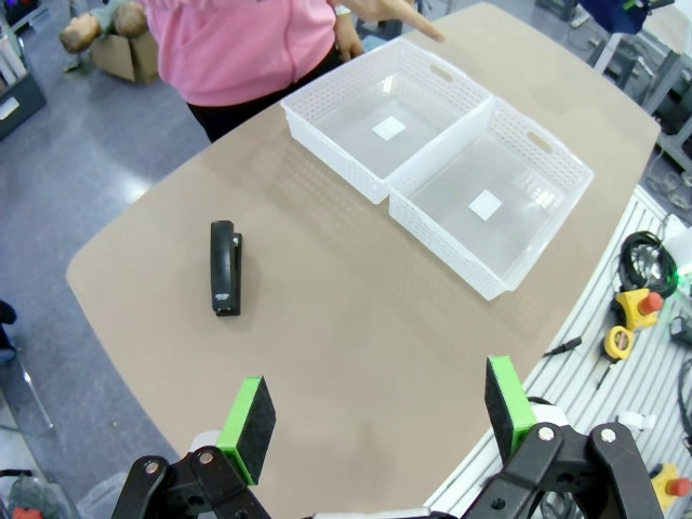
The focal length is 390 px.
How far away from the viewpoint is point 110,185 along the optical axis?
164.9 centimetres

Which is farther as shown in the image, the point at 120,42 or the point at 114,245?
the point at 120,42

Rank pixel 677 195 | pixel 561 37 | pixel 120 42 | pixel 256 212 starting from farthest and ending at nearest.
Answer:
pixel 561 37 → pixel 677 195 → pixel 120 42 → pixel 256 212

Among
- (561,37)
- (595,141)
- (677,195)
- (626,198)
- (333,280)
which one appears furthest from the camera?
(561,37)

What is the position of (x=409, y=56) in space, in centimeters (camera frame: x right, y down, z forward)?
(11.5, -39.3, 65.9)

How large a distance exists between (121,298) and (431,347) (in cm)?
43.4

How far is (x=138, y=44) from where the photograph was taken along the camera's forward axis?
5.510 ft

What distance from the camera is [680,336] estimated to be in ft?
2.081

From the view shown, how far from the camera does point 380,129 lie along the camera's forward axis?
2.092 feet

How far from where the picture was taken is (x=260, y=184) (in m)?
0.580

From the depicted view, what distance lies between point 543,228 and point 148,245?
61.0cm

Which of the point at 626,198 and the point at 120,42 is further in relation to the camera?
the point at 120,42

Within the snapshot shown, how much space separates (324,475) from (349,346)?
0.539ft

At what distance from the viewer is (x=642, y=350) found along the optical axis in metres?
0.642

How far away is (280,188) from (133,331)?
299 millimetres

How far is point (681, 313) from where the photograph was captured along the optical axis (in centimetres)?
66.9

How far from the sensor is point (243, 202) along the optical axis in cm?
56.6

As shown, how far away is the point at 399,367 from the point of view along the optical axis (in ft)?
1.575

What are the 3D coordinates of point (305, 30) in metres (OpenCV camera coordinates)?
(-0.087, -0.478, 0.696)

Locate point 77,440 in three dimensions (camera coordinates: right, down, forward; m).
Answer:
(-1.047, 0.674, 1.153)

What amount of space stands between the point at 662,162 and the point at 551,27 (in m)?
1.421

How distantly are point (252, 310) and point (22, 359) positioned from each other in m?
1.548

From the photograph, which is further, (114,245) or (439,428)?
(114,245)
